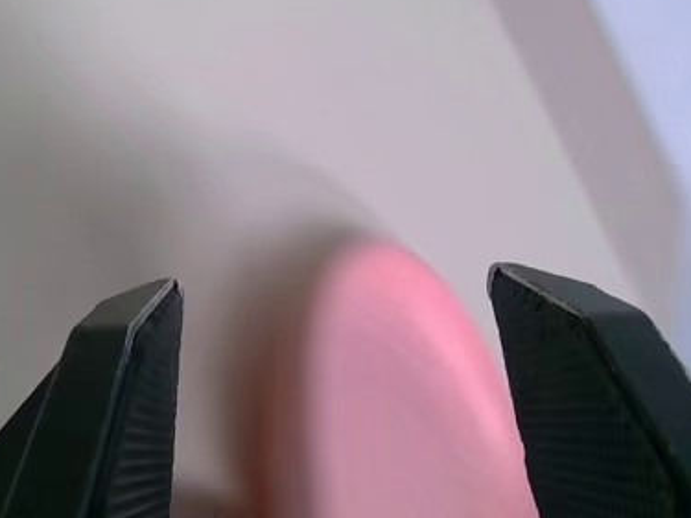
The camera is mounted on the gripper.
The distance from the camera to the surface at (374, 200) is 0.288 m.
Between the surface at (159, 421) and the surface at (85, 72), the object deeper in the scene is the surface at (85, 72).
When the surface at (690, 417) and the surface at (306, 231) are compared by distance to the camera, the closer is the surface at (690, 417).
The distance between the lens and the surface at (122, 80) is 0.202 m.
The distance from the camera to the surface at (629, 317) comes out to 0.078 m.
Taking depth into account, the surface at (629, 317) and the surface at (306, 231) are 0.176 m apart.
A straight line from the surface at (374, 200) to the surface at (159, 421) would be 0.215 m long.
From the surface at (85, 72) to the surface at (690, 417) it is 0.172 m.
